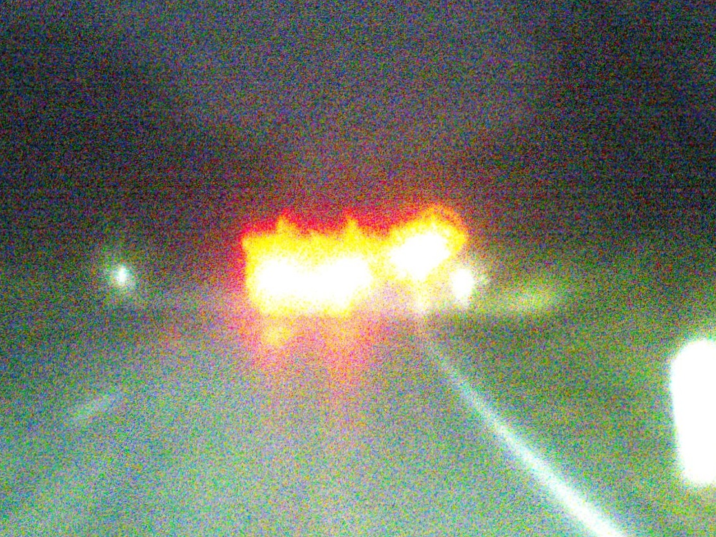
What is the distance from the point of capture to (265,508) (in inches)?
494

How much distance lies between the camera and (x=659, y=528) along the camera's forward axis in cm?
1200

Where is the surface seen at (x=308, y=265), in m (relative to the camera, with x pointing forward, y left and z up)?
(43.06, 0.96, 0.06)

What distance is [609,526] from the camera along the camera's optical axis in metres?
12.3

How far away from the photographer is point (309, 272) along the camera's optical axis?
4309cm

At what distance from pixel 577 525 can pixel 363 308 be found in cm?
3060

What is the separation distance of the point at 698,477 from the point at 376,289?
2869cm

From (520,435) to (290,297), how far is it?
82.2ft

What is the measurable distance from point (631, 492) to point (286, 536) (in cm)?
362

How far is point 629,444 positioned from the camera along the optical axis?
17.4 metres

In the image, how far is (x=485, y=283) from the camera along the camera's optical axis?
62.8 metres

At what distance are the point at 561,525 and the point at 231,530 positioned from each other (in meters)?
1.94

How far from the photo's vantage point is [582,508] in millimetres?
13309

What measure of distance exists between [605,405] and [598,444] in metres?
3.32

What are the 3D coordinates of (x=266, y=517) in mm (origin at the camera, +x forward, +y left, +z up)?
(12411, 511, -1392)

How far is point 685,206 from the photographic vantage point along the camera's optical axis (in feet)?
195

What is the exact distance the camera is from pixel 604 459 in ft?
55.1

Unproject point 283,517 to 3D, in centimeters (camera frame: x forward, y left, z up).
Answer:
(1234, 42, -138)
